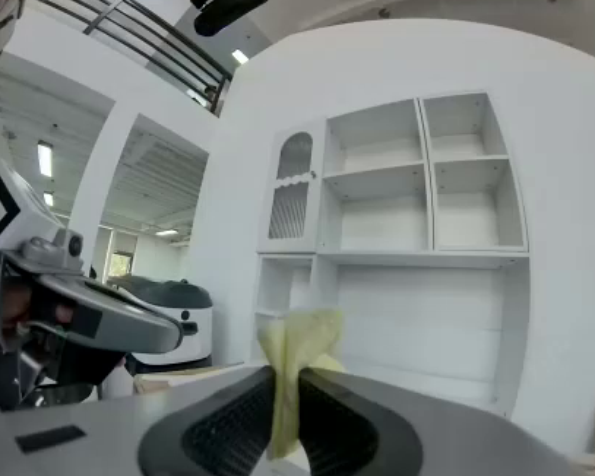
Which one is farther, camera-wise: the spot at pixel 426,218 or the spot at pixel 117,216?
the spot at pixel 117,216
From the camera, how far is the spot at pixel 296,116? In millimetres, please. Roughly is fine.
1515 mm
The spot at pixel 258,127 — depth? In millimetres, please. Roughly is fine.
1741 mm
